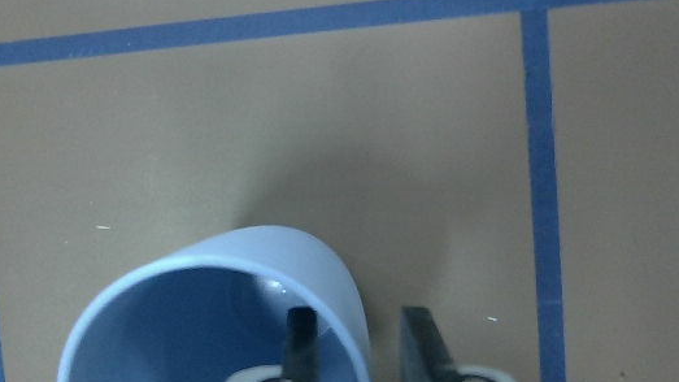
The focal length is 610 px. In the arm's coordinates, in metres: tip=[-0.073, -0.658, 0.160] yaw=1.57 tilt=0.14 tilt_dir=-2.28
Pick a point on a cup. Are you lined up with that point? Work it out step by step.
Cup: at (195, 317)
Where the gripper would land: (360, 346)
Gap right in the image ≈ -0.061 m
Gap up in the image ≈ -0.008 m, after correcting for the viewing angle (in raw pixels, the point is above the landing spot)
Image right, in the arm's axes = (cos(yaw), sin(yaw)) = (cos(1.57), sin(1.57)) = (0.001, 1.000)
Image up, in the arm's axes = (-sin(yaw), cos(yaw)) = (-1.000, 0.001)
Move = gap right · image right + gap up · image up = -0.061 · (0.001, 1.000) + (-0.008) · (-1.000, 0.001) = (0.008, -0.061) m
New position = tip + move = (-0.073, -0.658) + (0.008, -0.061) = (-0.065, -0.719) m
Length of the move = √(0.008² + (-0.061)²) = 0.062 m
Lined up (within 0.02 m)? 0.062 ≥ 0.02, so no
